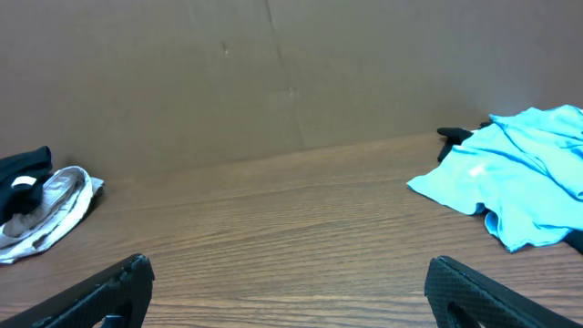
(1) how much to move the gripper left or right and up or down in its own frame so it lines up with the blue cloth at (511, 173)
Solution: Right by 28.6 centimeters, down by 9.9 centimeters.
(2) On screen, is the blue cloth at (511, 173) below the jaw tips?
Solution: No.
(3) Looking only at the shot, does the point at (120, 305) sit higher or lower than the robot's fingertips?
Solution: Lower.
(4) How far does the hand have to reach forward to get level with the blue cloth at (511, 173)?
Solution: 27.0 centimeters.
